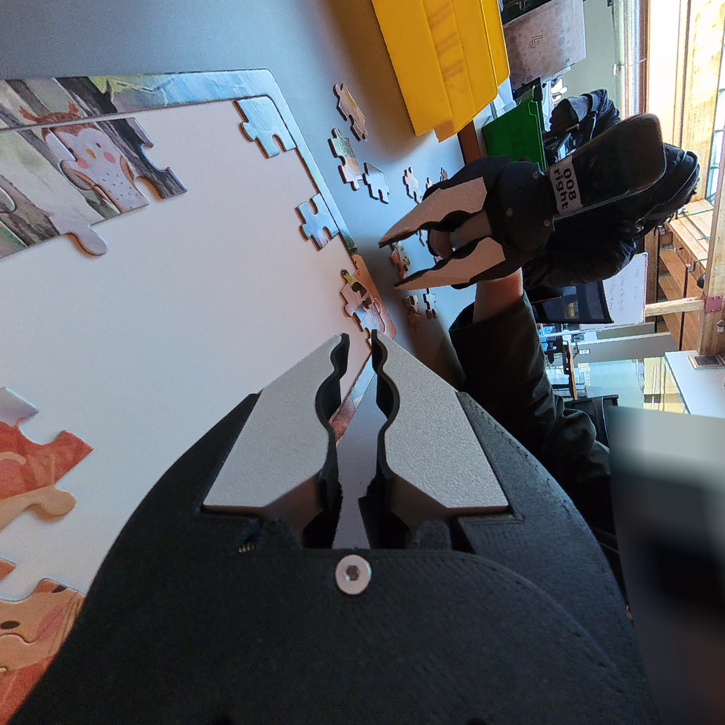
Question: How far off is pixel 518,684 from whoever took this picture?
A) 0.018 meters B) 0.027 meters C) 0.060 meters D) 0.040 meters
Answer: D) 0.040 meters

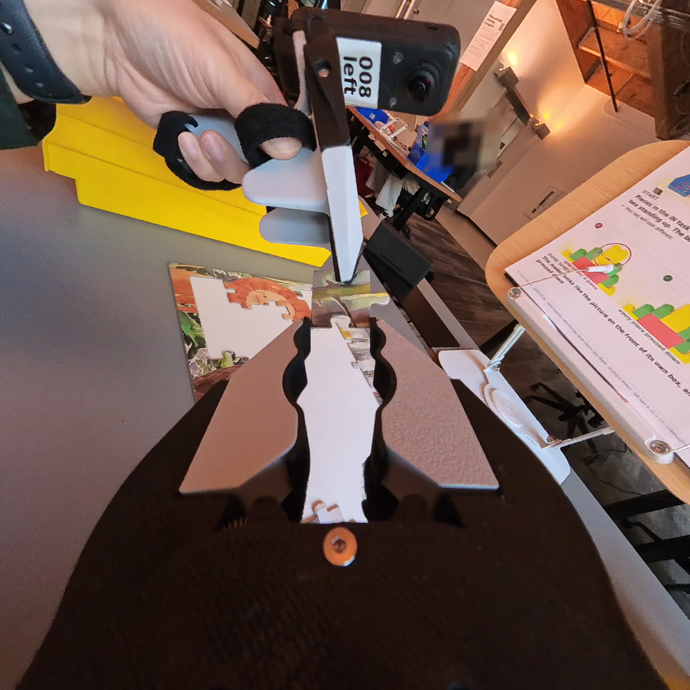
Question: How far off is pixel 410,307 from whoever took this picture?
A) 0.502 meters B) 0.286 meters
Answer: A) 0.502 meters

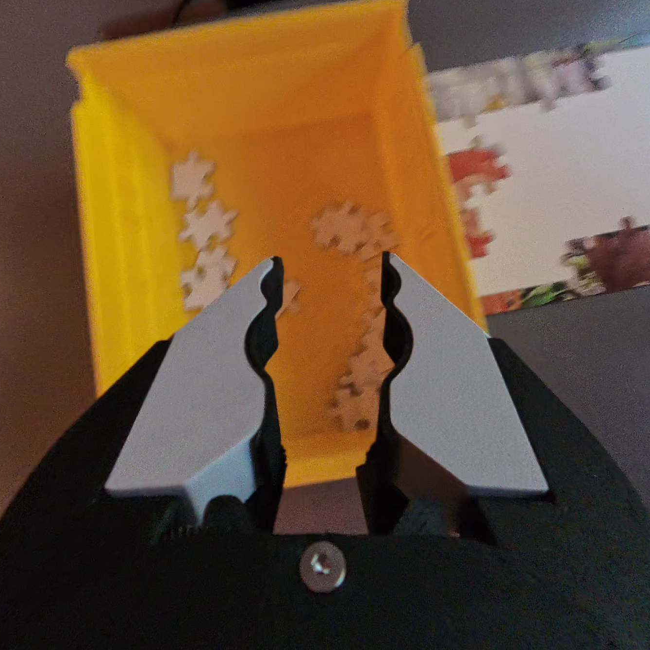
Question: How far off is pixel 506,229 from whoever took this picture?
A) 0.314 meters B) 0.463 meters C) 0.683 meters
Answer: A) 0.314 meters

